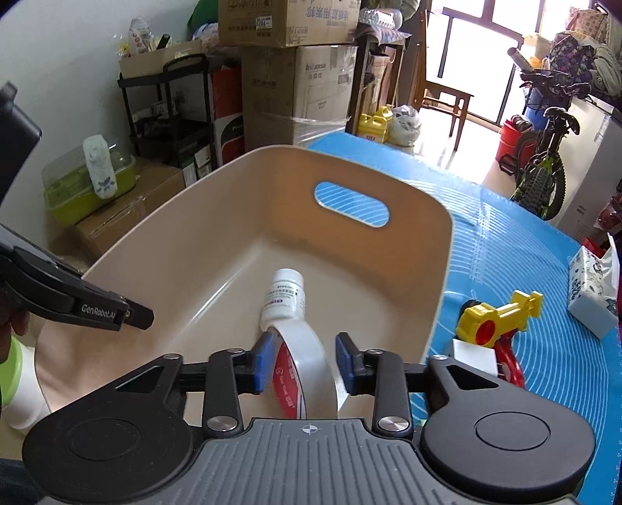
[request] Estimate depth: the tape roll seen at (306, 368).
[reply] approximately 114 millimetres
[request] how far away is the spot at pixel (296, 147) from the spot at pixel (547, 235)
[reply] approximately 498 millimetres
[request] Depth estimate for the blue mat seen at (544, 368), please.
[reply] approximately 248 millimetres
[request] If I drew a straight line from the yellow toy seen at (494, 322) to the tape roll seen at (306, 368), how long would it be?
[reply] approximately 214 millimetres
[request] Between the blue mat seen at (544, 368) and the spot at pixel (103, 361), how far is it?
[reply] approximately 451 millimetres
